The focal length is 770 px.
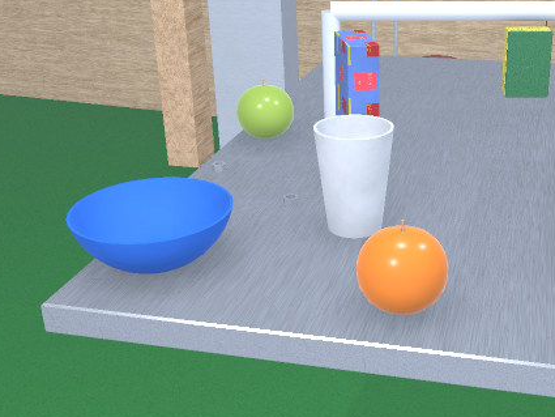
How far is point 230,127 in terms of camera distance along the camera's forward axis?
7.324 feet

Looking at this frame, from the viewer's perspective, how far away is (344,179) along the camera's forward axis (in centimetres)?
75.8

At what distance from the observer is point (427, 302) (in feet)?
2.057

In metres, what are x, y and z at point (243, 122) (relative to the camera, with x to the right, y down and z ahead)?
(-0.045, -0.117, 1.059)

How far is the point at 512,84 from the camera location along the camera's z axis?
1015 millimetres

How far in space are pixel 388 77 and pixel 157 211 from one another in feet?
2.197

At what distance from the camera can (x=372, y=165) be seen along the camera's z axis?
2.464 feet

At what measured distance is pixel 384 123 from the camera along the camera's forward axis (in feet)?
2.578

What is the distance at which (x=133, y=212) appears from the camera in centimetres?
81.8

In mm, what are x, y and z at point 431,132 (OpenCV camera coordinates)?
(219, -108, 1079)

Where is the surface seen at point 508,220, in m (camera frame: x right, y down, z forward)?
(0.247, 0.013, 0.808)

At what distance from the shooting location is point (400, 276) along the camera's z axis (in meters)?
0.613

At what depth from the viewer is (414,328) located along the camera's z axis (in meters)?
0.633
